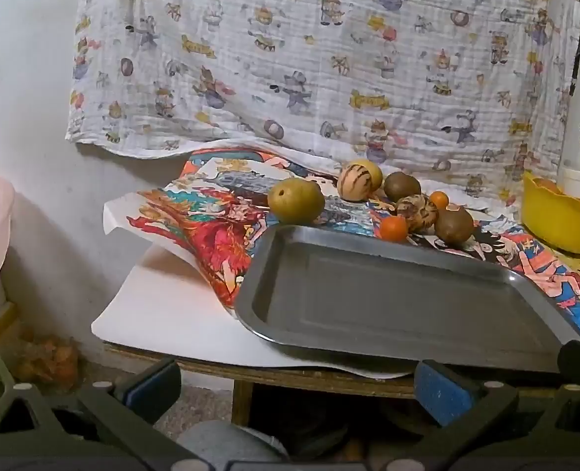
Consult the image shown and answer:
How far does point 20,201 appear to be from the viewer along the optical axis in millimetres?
725

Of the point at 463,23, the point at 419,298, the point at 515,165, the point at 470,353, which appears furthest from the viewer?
the point at 515,165

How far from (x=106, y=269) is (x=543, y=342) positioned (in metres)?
0.845

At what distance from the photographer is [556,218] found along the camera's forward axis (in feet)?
1.671

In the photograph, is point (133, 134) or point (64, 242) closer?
point (133, 134)

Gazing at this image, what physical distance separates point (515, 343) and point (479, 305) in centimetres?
6.2

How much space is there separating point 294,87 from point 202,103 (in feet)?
0.551

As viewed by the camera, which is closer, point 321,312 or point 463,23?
point 321,312

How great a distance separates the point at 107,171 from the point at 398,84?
0.588 meters

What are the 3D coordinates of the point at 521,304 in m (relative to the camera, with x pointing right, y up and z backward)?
(0.246, -0.067, -0.327)

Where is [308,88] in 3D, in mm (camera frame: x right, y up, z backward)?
(30, 252, -592)

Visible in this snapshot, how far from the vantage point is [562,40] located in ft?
1.675

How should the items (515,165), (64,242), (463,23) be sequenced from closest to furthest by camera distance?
(463,23)
(515,165)
(64,242)

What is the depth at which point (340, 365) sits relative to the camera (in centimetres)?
21.0

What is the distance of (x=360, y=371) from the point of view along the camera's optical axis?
21.0 centimetres

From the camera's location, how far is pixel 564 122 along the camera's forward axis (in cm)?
58.3

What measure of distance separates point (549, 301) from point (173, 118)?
2.081ft

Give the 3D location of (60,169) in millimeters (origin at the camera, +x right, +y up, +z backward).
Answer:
(-509, 158, -692)

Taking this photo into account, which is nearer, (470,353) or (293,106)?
(470,353)

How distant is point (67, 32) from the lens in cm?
57.0

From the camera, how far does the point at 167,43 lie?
0.576 meters

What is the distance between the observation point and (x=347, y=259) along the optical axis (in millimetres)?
356

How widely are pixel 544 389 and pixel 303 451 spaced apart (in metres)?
0.315
